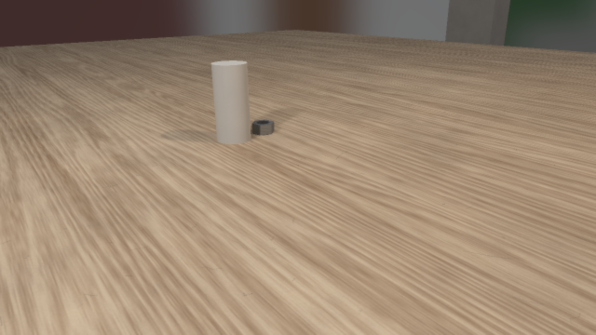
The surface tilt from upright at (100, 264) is 90 deg.
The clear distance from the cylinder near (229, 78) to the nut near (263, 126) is 0.007 meters.
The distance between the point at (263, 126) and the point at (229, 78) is 0.052 meters.
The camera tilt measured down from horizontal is 21 deg.
